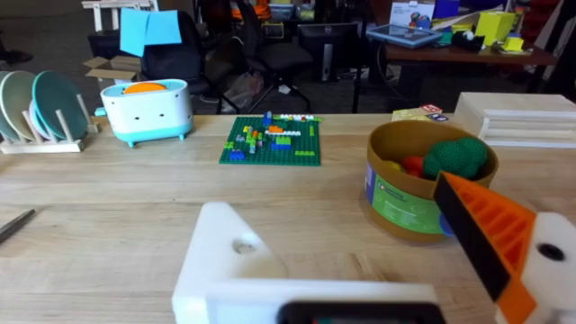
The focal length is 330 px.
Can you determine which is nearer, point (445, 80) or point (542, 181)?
point (542, 181)

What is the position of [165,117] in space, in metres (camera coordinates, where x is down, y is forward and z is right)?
(-0.079, 0.540, -0.198)

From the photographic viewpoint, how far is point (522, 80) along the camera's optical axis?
2.919 meters

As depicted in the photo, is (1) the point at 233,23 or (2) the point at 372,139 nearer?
(2) the point at 372,139

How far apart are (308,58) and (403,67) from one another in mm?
1132

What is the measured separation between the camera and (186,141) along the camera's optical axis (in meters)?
0.575

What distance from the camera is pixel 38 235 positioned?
1.302 feet

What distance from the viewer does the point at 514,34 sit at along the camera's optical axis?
146.1cm

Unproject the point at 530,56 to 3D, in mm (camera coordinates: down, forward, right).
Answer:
(-450, 1353, 1012)

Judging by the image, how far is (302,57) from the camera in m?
2.503

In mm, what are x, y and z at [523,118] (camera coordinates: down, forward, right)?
(-81, 565, 410)

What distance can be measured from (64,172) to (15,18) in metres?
6.241

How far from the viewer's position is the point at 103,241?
0.388 m

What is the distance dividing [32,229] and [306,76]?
317.1 centimetres

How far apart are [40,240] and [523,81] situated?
3585 millimetres

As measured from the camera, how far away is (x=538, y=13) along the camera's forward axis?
2.643 meters

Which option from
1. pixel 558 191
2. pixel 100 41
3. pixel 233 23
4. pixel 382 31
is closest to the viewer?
pixel 558 191

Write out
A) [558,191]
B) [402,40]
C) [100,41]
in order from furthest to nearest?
[100,41] > [402,40] > [558,191]

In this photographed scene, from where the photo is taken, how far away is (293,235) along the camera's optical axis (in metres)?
0.396

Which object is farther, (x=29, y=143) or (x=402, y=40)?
(x=402, y=40)

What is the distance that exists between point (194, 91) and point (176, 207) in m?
1.735

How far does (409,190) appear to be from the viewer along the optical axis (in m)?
0.340

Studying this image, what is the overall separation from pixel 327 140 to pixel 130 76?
2531 millimetres
